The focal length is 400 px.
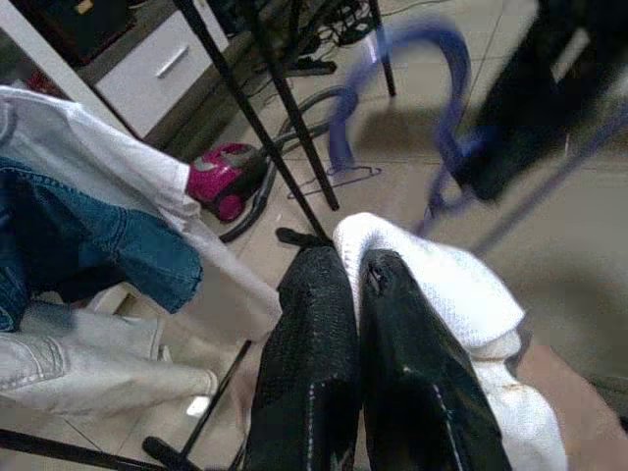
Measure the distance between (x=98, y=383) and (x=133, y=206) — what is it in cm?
21.6

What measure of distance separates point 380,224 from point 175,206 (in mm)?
440

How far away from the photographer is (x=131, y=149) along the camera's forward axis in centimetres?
44.4

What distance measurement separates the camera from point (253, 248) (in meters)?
1.17

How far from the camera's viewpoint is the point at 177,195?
47.8cm

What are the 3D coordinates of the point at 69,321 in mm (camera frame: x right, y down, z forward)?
(-348, 120, 556)

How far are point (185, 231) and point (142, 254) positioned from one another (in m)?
0.07

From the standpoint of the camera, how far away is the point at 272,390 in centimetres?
6.2

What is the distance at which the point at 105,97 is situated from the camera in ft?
3.73

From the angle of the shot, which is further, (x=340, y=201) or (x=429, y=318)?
(x=340, y=201)

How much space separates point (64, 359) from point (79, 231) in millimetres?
152

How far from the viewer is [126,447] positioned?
0.95m

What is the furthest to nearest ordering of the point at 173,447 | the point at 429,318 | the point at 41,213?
the point at 173,447
the point at 41,213
the point at 429,318

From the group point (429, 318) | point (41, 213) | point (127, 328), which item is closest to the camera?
point (429, 318)

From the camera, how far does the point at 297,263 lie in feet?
0.28

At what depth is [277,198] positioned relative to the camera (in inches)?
50.23

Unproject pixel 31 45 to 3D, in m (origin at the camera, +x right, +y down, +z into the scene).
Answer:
(-0.675, -0.451, 0.938)

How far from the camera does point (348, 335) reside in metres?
0.07

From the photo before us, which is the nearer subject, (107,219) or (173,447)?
(107,219)

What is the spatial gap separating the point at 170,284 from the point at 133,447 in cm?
65.9

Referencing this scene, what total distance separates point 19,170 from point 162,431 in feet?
2.50

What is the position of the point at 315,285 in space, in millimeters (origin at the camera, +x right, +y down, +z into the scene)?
(0, 9, 75)
